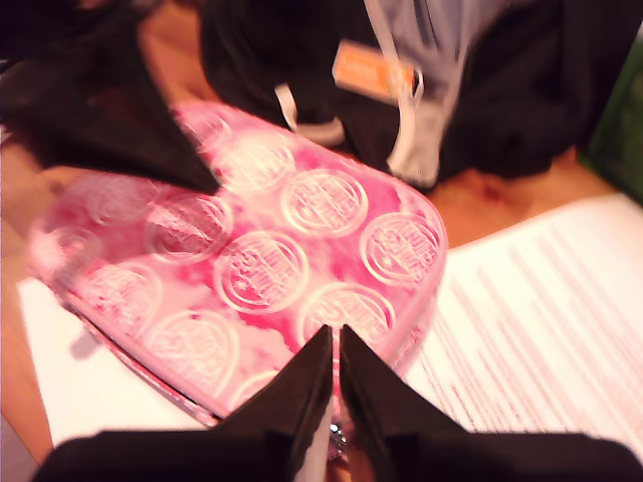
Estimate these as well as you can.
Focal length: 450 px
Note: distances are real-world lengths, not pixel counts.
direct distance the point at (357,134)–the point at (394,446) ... 40.2 cm.
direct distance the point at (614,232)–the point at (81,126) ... 40.1 cm.
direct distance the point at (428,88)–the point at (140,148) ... 34.6 cm.
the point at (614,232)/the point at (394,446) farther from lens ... The point at (614,232).
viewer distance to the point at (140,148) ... 20.6 cm.
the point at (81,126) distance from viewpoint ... 19.2 cm.
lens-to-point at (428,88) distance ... 47.1 cm.
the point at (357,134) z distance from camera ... 44.5 cm.
